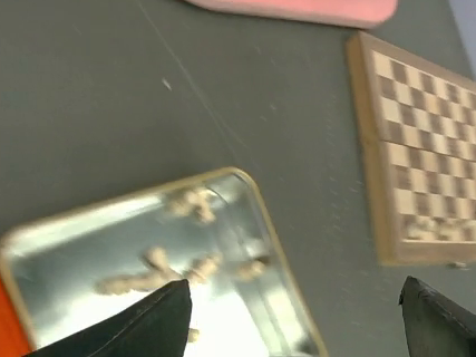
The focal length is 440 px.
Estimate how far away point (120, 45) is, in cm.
36.1
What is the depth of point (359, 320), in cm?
46.1
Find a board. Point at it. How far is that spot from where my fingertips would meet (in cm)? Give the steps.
Where the fingertips would meet: pixel (295, 291), depth ≈ 14.9 cm
Board: pixel (431, 155), depth ≈ 56.7 cm
Forward = object depth - fingertip depth = 56.7 - 14.9 = 41.8 cm
Right of the fingertips ≈ 18.1 cm
Down from the fingertips ≈ -12.2 cm
Distance = √(forward² + right² + down²) = √(41.8² + 18.1² + (-12.2)²) = 47.2 cm
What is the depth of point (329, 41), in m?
0.529
